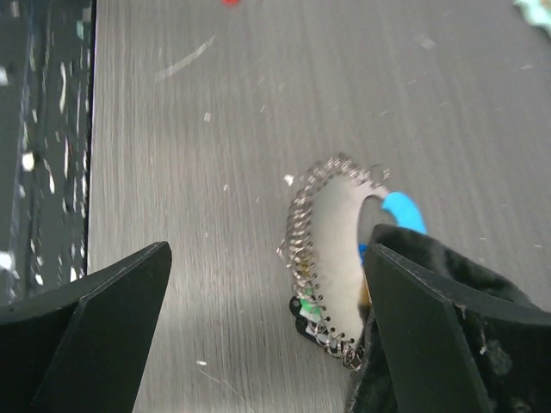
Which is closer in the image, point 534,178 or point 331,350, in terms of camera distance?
point 331,350

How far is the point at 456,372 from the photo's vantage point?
0.077 m

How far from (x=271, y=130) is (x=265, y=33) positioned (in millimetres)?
121

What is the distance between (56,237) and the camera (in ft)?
0.995

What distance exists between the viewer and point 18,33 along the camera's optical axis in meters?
0.352

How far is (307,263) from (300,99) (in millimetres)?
175

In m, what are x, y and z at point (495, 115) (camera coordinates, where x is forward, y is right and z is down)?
(0.375, 0.252, -0.106)

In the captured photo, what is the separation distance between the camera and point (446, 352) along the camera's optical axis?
81mm

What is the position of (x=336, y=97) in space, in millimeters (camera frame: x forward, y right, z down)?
(365, 71, -122)

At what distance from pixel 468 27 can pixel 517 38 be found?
0.202 ft

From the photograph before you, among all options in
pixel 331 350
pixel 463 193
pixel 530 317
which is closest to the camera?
pixel 530 317

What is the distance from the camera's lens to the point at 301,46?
0.379 meters

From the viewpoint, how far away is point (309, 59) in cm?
37.5

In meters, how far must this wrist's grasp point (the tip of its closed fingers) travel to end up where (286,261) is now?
0.168

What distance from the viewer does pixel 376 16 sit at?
399mm

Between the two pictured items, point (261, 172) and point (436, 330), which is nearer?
point (436, 330)

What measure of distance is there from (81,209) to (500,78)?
47.5 centimetres

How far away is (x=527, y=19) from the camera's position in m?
0.415

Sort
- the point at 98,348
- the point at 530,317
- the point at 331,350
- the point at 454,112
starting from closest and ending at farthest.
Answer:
the point at 530,317, the point at 98,348, the point at 331,350, the point at 454,112

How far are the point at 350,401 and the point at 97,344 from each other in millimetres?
256

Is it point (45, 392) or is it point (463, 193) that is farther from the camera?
point (463, 193)

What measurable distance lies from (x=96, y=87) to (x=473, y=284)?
416mm

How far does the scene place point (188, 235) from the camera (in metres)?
0.314

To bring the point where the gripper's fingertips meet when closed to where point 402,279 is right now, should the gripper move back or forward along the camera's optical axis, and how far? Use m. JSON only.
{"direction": "back", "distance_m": 0.042}

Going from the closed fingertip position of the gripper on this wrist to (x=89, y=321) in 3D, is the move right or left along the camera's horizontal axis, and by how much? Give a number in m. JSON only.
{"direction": "left", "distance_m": 0.044}

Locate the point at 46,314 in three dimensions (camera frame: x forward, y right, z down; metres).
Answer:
(0.072, -0.048, 0.022)

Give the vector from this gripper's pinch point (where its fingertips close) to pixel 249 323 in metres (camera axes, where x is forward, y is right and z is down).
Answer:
(0.148, -0.017, 0.081)
